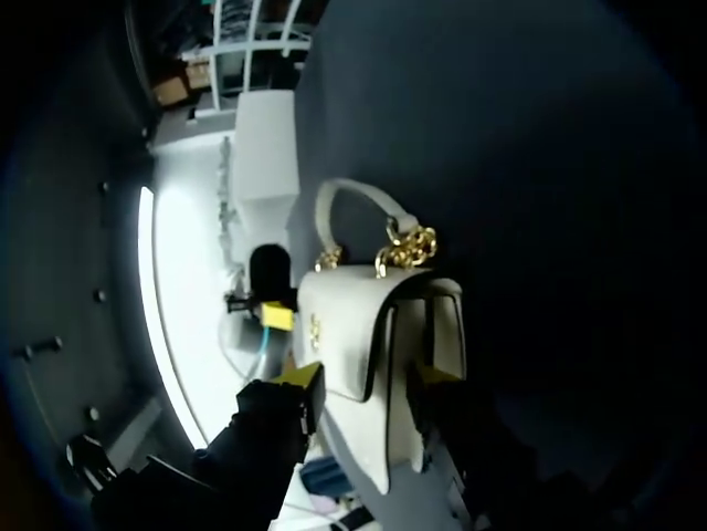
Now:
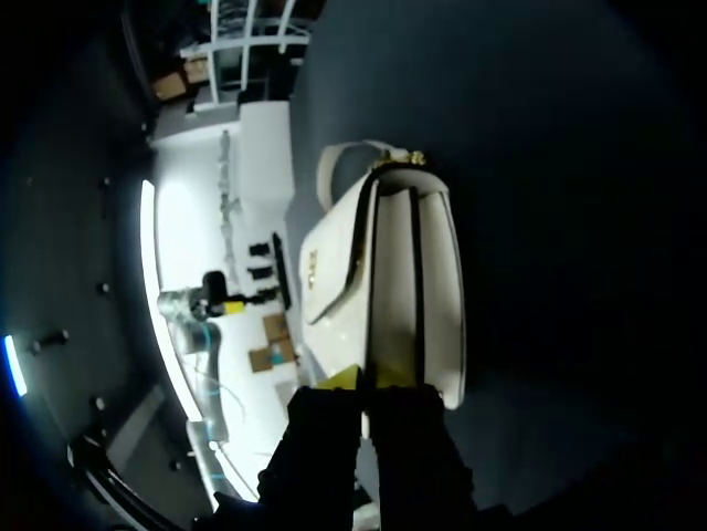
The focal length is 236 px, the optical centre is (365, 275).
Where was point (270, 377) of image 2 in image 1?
hidden
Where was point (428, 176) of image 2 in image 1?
moved
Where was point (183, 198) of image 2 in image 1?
[182, 207]
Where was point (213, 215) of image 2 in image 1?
[212, 225]
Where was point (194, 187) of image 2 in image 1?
[194, 196]
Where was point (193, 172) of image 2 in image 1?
[193, 179]
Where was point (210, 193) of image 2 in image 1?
[209, 201]
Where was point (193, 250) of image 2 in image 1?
[192, 261]
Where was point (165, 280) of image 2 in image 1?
[162, 291]
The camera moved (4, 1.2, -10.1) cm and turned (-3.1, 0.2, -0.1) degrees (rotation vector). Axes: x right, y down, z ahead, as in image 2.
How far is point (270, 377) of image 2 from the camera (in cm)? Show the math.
Match in image 1: hidden, so can't triangulate
Estimated depth ≈ 275.0 cm
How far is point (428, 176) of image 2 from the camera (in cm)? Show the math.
Match in image 1: it moved, so can't triangulate
Estimated depth ≈ 10.7 cm
